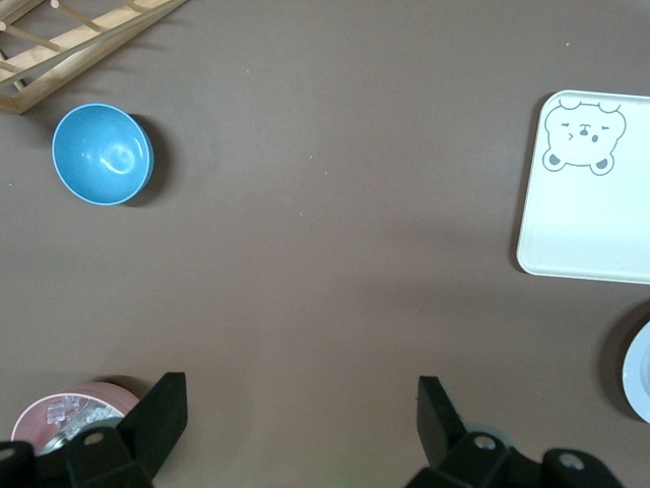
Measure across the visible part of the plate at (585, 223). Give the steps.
Real size ~ 26.9 cm
Edge pixels: (582, 277), (596, 93)
Apparent size = sqrt((596 - 582)**2 + (277 - 93)**2) = 185 px
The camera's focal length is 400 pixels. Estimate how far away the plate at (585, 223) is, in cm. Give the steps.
Distance from the camera = focal length * real size / apparent size = 400 * 26.9 / 185 = 58.2 cm
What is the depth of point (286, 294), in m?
0.613
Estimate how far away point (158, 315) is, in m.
0.622
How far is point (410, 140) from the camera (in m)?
0.570
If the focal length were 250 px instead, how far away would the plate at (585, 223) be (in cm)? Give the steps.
Distance from the camera = focal length * real size / apparent size = 250 * 26.9 / 185 = 36.4 cm
